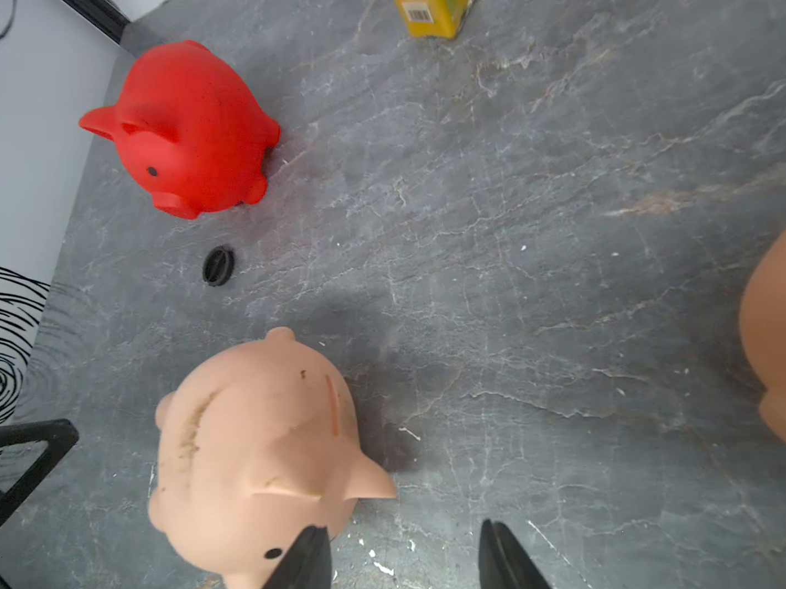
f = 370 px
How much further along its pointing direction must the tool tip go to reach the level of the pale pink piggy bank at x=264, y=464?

Around 0.05 m to go.

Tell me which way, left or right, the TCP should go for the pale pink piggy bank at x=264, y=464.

It's left for the pale pink piggy bank at x=264, y=464.

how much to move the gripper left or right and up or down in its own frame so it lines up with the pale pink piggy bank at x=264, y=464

The alignment correction needed for the pale pink piggy bank at x=264, y=464 in gripper coordinates is 0.06 m left and 0.03 m down.

